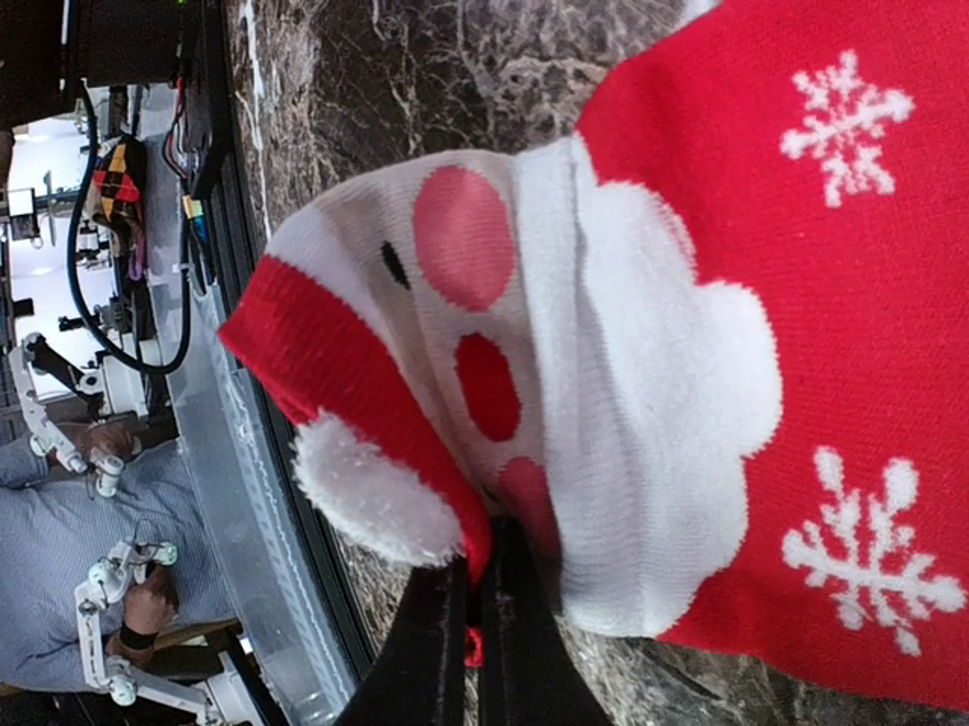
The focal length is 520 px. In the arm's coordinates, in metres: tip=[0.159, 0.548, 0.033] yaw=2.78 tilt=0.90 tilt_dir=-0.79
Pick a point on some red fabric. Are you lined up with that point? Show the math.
Red fabric: pixel (318, 359)
Spot straight below the gripper: (521, 526)
Error right in the picture ~ -0.010 m
Error up in the picture ~ 0.034 m
Picture right, in the arm's axes = (cos(yaw), sin(yaw)) = (cos(2.78), sin(2.78)) = (-0.935, 0.354)
Picture up, in the arm's axes = (-sin(yaw), cos(yaw)) = (-0.354, -0.935)
Move = error right * picture right + error up * picture up = -0.010 * (-0.935, 0.354) + 0.034 * (-0.354, -0.935) = (-0.003, -0.035) m
Target = tip + move = (0.159, 0.548) + (-0.003, -0.035) = (0.156, 0.513) m
Distance to move = sqrt((-0.003)**2 + (-0.035)**2) = 0.035 m
Lined up (within 0.02 m)? 0.035 >= 0.02, so no
